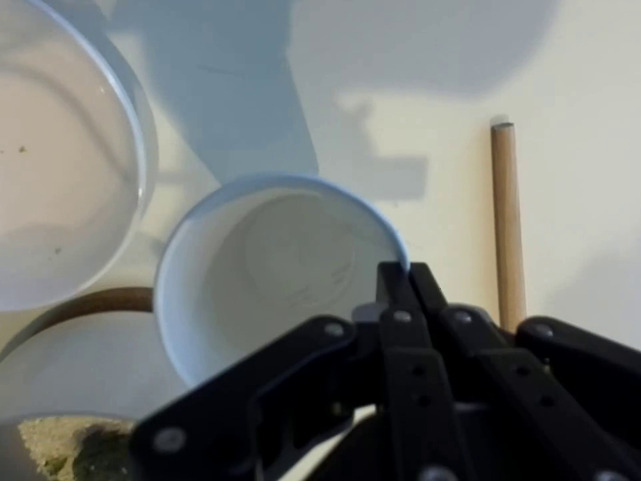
Q: The cup @ (x=282, y=267) nearer to the lens than the surface at (x=561, y=93)? (Y/N)
A: Y
Q: The surface at (x=127, y=232) — depth? (in inches) A rough figure will do.
A: 10
Q: What's the camera depth reading for the surface at (x=89, y=381)? (in inches) A rough figure will do.
A: 10
Q: Where along the depth axis is the surface at (x=459, y=258), counting from the camera? (in inches) A rough figure will do.
A: 14
Q: What depth would a depth sensor at the camera report for the surface at (x=116, y=127)? (in inches) A rough figure will do.
A: 11
Q: How much distance separates the camera from the surface at (x=18, y=80)? (in inches) A rough figure will do.
A: 11
Q: distance from the cup @ (x=282, y=267) to the surface at (x=561, y=93)? (in inches) A rough figure will do.
A: 8
